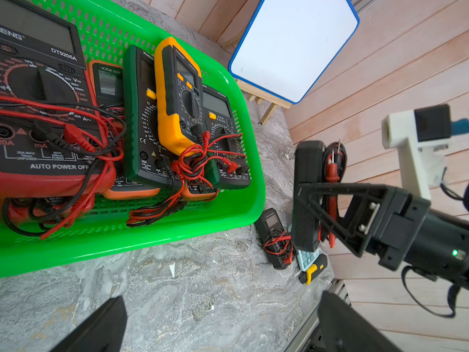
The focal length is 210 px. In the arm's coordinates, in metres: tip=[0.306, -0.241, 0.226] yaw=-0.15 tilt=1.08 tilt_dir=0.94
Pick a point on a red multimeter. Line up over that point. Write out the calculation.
Red multimeter: pixel (21, 56)
Spot straight below the gripper: (102, 294)
Offset right in the picture ≈ -0.120 m
Offset up in the picture ≈ 0.167 m
Picture right, in the arm's axes = (cos(yaw), sin(yaw)) = (cos(-0.15), sin(-0.15)) = (0.989, -0.149)
Picture up, in the arm's axes = (-sin(yaw), cos(yaw)) = (0.149, 0.989)
Move = offset right × picture right + offset up × picture up = -0.120 × (0.989, -0.149) + 0.167 × (0.149, 0.989) = (-0.094, 0.183) m
New position = tip + move = (0.306, -0.241) + (-0.094, 0.183) = (0.212, -0.058) m
Length of the move = √((-0.094)² + 0.183²) = 0.206 m
Already lined up (within 0.02 m)? 0.206 ≥ 0.02, so no
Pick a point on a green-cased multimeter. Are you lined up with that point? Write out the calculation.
Green-cased multimeter: pixel (218, 114)
Spot straight below the gripper: (102, 294)
Offset right in the picture ≈ 0.090 m
Offset up in the picture ≈ 0.238 m
Picture right, in the arm's axes = (cos(yaw), sin(yaw)) = (cos(-0.15), sin(-0.15)) = (0.989, -0.149)
Picture up, in the arm's axes = (-sin(yaw), cos(yaw)) = (0.149, 0.989)
Move = offset right × picture right + offset up × picture up = 0.090 × (0.989, -0.149) + 0.238 × (0.149, 0.989) = (0.124, 0.222) m
New position = tip + move = (0.306, -0.241) + (0.124, 0.222) = (0.430, -0.019) m
Length of the move = √(0.124² + 0.222²) = 0.254 m
Lined up (within 0.02 m)? 0.254 ≥ 0.02, so no
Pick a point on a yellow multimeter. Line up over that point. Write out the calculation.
Yellow multimeter: pixel (179, 81)
Spot straight below the gripper: (102, 294)
Offset right in the picture ≈ 0.007 m
Offset up in the picture ≈ 0.217 m
Picture right, in the arm's axes = (cos(yaw), sin(yaw)) = (cos(-0.15), sin(-0.15)) = (0.989, -0.149)
Picture up, in the arm's axes = (-sin(yaw), cos(yaw)) = (0.149, 0.989)
Move = offset right × picture right + offset up × picture up = 0.007 × (0.989, -0.149) + 0.217 × (0.149, 0.989) = (0.039, 0.214) m
New position = tip + move = (0.306, -0.241) + (0.039, 0.214) = (0.345, -0.027) m
Length of the move = √(0.039² + 0.214²) = 0.218 m
Already lined up (within 0.02 m)? 0.218 ≥ 0.02, so no
